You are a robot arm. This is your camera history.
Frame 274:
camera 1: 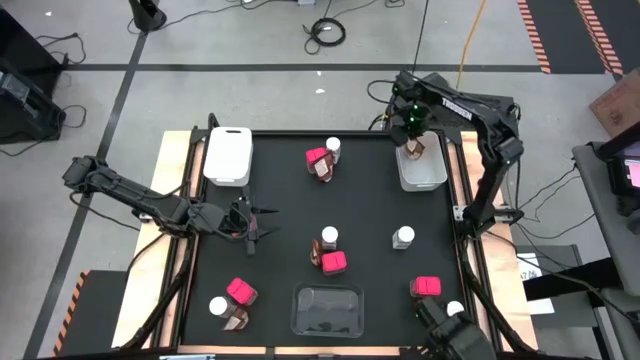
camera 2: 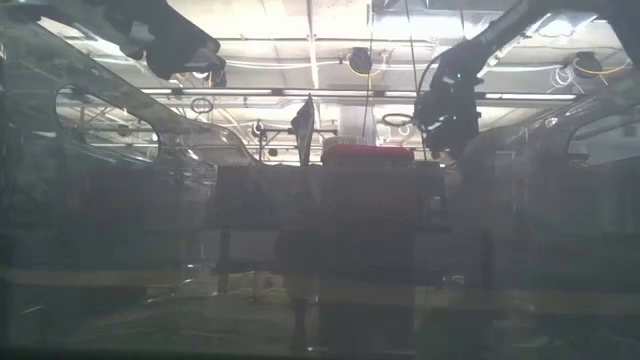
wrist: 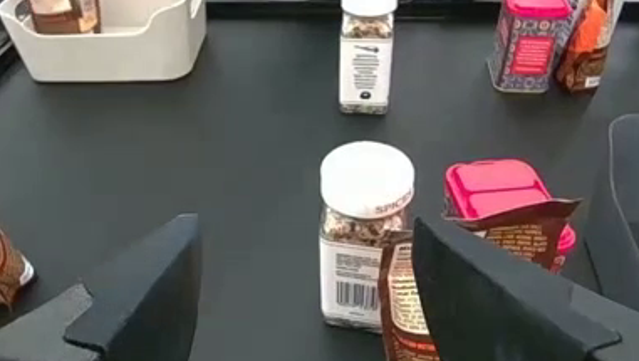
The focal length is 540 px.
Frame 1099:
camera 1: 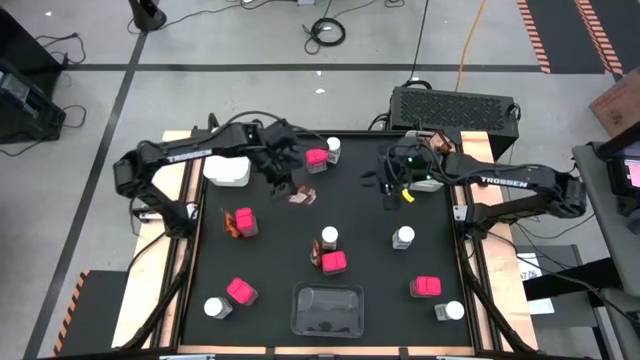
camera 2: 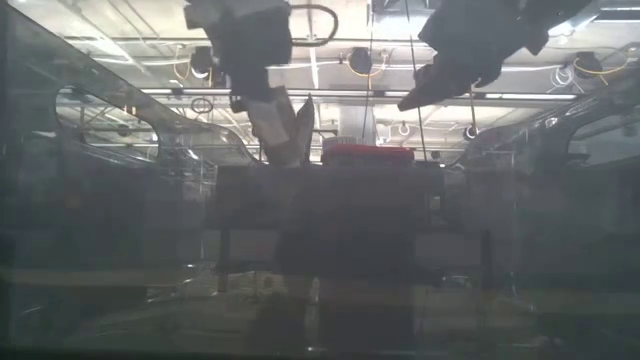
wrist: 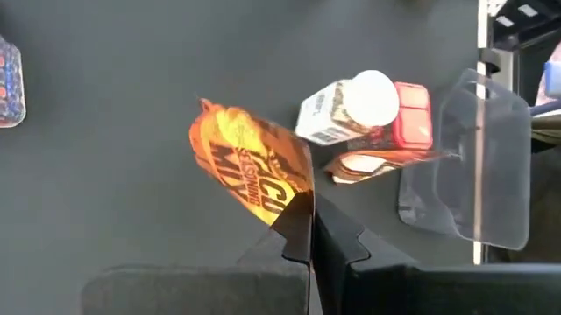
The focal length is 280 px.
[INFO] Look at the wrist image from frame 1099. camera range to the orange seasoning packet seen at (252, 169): 0.122 m
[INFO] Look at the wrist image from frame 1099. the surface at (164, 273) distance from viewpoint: 0.035 m
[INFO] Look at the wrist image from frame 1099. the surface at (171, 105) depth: 0.263 m
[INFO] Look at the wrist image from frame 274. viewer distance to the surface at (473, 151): 0.450 m
